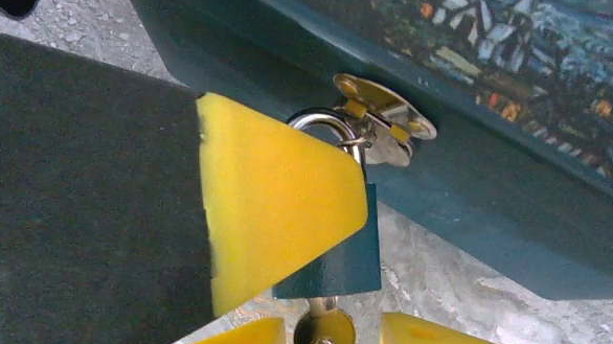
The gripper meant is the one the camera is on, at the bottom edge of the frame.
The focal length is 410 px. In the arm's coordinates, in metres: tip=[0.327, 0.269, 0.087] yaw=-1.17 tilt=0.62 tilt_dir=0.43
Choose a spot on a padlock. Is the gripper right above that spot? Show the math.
Padlock: at (343, 261)
Spot straight below the gripper: (333, 334)
Gap right in the image ≈ 0.002 m
Gap up in the image ≈ 0.018 m
Image right, in the arm's axes = (cos(yaw), sin(yaw)) = (cos(-1.17), sin(-1.17)) = (0.390, -0.921)
Image up, in the arm's axes = (-sin(yaw), cos(yaw)) = (0.921, 0.390)
Move = gap right · image right + gap up · image up = 0.002 · (0.390, -0.921) + 0.018 · (0.921, 0.390) = (0.017, 0.005) m
Goal = tip + move = (0.327, 0.269) + (0.017, 0.005) = (0.344, 0.274) m
Distance to move = √(0.017² + 0.005²) = 0.018 m
Lined up (within 0.02 m)? 0.018 < 0.02, so yes
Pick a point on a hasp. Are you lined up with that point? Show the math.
Hasp: at (385, 118)
Spot straight below the gripper: (333, 334)
Gap right in the image ≈ 0.012 m
Gap up in the image ≈ 0.049 m
Image right, in the arm's axes = (cos(yaw), sin(yaw)) = (cos(-1.17), sin(-1.17)) = (0.390, -0.921)
Image up, in the arm's axes = (-sin(yaw), cos(yaw)) = (0.921, 0.390)
Move = gap right · image right + gap up · image up = 0.012 · (0.390, -0.921) + 0.049 · (0.921, 0.390) = (0.050, 0.008) m
Goal = tip + move = (0.327, 0.269) + (0.050, 0.008) = (0.377, 0.277) m
Distance to move = √(0.050² + 0.008²) = 0.051 m
Lined up (within 0.02 m)? 0.051 ≥ 0.02, so no
